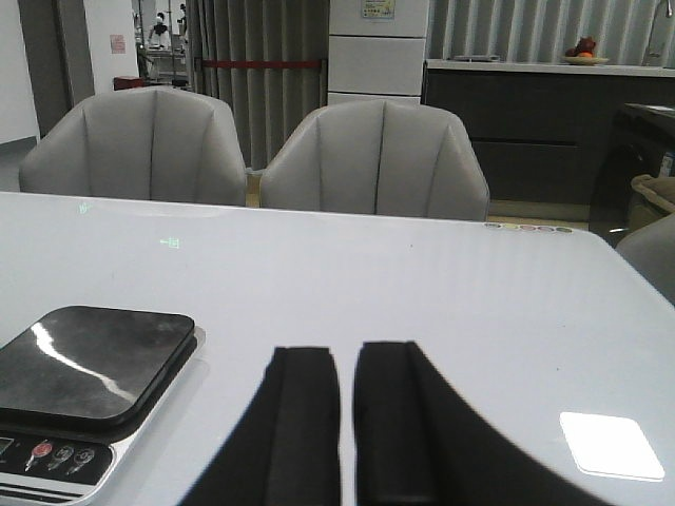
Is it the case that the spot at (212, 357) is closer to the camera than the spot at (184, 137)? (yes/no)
Yes

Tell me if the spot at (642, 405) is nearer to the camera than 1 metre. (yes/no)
Yes

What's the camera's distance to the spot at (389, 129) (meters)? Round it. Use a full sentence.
The distance between the camera and the spot at (389, 129) comes out to 1.16 metres.

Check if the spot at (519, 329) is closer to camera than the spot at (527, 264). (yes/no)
Yes

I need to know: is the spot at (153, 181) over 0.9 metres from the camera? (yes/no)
Yes

